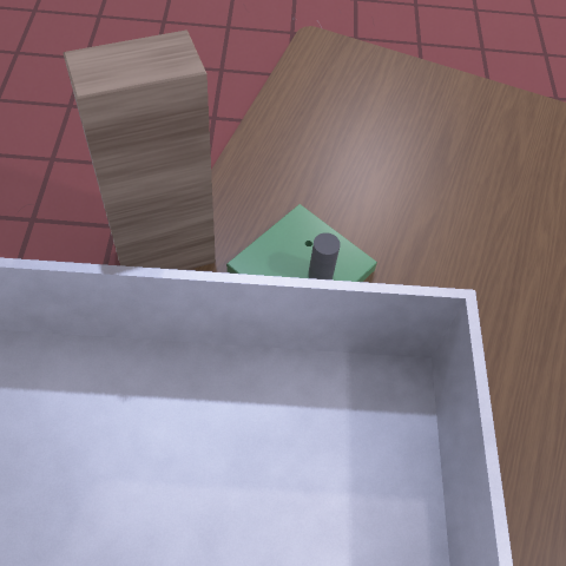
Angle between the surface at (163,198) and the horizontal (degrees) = 90
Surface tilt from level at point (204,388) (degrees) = 0
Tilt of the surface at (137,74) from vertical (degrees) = 90
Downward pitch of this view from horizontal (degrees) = 57
